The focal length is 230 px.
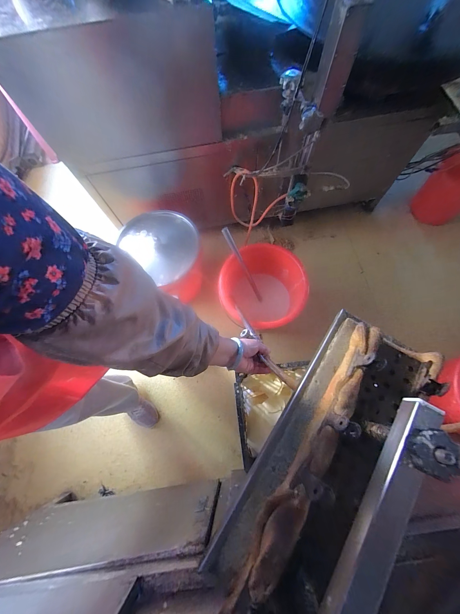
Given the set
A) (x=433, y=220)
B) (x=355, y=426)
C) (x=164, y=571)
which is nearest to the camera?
(x=355, y=426)

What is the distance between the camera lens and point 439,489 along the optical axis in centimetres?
56.6

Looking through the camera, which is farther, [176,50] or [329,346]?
[176,50]

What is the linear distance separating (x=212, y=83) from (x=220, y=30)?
0.29 m

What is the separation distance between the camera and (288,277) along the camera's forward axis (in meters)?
1.05

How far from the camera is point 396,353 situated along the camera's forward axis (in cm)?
33.9

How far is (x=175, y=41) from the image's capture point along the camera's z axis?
1.721 feet

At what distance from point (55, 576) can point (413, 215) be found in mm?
1813

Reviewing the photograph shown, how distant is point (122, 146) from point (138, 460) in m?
1.16

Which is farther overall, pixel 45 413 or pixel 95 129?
pixel 95 129

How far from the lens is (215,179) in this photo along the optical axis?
2.995 ft

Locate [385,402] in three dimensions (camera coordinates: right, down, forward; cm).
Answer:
(21.3, 13.1, 31.9)

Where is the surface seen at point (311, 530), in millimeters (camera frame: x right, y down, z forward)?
(96, 262, 274)

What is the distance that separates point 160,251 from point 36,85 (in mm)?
527

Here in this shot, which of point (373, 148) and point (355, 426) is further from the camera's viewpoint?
point (373, 148)

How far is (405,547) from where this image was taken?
0.46m

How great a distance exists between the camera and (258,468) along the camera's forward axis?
33.1 cm

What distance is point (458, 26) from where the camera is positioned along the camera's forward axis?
100.9 cm

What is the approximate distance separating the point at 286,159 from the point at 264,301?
1.904 ft

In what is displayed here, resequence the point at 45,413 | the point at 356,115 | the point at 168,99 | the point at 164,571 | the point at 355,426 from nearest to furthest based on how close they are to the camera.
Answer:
the point at 355,426, the point at 164,571, the point at 45,413, the point at 168,99, the point at 356,115

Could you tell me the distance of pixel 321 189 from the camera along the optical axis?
0.96m

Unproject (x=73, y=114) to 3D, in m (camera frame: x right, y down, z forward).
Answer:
(-0.447, -0.548, 0.667)

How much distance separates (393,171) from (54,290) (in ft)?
4.36
